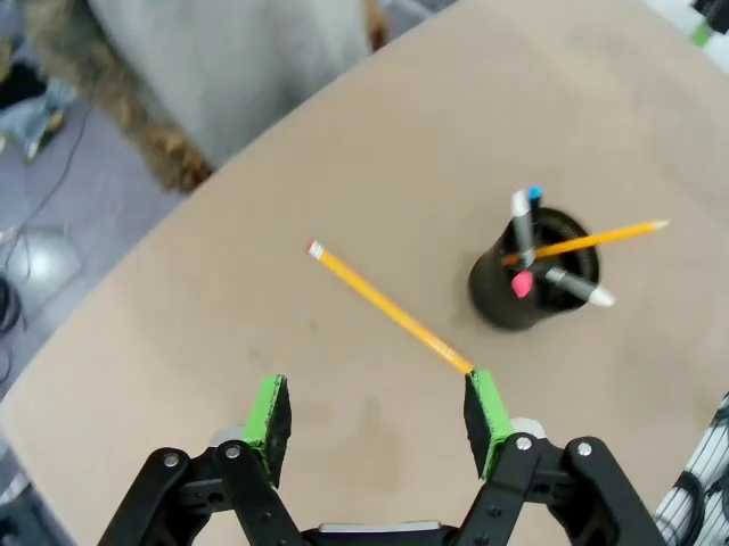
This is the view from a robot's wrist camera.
Tell me the distance from the viewpoint to the spot at column 304, row 455. Measure in cm. Answer: Approximately 33.4 cm.
Tell me the distance from the viewpoint to the spot at column 638, row 464. Measure in cm. Answer: Approximately 32.5 cm.
Tell me the distance from the viewpoint to the spot at column 553, row 249. Measure in cm. Answer: Approximately 29.1 cm.
Tell me the distance from the viewpoint to the spot at column 377, row 512. Measure in cm. Answer: Approximately 32.1 cm.
Tell me the distance from the viewpoint to the spot at column 59, row 314. Measure in cm. Answer: Approximately 125.0 cm.
Tell me the distance from the viewpoint to the spot at column 267, row 52. Measure in cm. Answer: Approximately 41.5 cm.
What depth would a depth sensor at the camera report for the spot at column 357, row 397 in cm? Answer: Approximately 34.7 cm.
